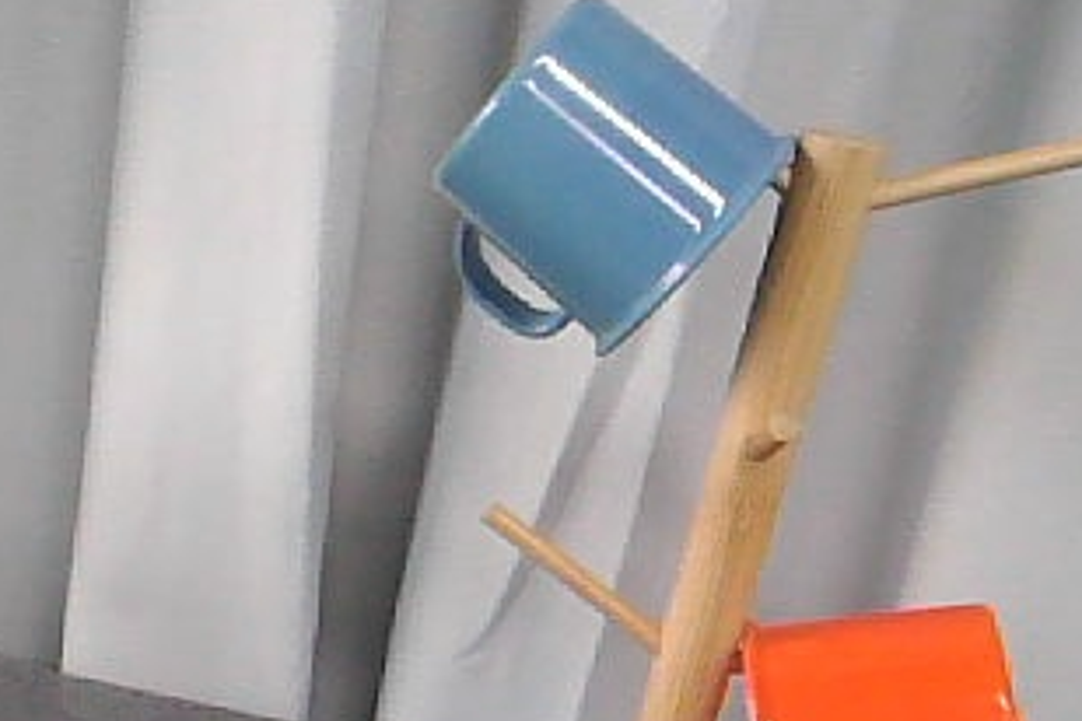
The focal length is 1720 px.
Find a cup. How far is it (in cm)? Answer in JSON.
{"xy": [604, 166], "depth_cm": 43.0}
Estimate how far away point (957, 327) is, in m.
0.608
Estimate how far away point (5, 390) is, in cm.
69.9
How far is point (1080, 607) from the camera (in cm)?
61.5
